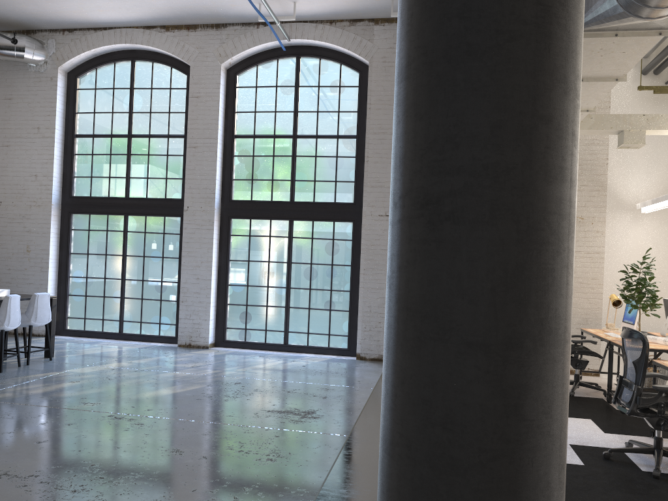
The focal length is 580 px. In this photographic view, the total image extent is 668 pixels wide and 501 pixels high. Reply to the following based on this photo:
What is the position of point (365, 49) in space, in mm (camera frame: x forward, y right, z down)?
(9199, 503, -3332)

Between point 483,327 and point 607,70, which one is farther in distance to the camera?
point 607,70

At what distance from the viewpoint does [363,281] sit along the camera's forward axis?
30.0ft

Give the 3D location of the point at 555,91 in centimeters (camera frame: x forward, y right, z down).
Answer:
(148, 57, -43)

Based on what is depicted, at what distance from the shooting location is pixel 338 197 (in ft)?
31.4

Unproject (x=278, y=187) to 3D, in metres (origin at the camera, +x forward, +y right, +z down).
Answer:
(9.76, -0.94, -1.21)

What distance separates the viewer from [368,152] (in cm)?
917

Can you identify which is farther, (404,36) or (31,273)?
(31,273)

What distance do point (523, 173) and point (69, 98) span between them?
35.2 ft

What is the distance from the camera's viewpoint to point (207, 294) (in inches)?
379

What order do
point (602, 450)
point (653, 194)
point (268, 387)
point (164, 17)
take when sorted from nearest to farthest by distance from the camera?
point (602, 450)
point (268, 387)
point (653, 194)
point (164, 17)

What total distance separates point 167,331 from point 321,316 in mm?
2752

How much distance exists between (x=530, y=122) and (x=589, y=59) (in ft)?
10.1

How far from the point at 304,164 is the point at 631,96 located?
5077mm

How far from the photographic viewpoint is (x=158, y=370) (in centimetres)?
757

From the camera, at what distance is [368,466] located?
4319mm

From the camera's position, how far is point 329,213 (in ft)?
31.3

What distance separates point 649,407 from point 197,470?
3.44 meters

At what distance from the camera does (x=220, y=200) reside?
32.3ft

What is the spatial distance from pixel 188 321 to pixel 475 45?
881 cm

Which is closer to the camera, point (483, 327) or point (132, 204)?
point (483, 327)

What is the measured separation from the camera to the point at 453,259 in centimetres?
147

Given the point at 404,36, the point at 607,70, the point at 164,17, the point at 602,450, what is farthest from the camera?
the point at 164,17
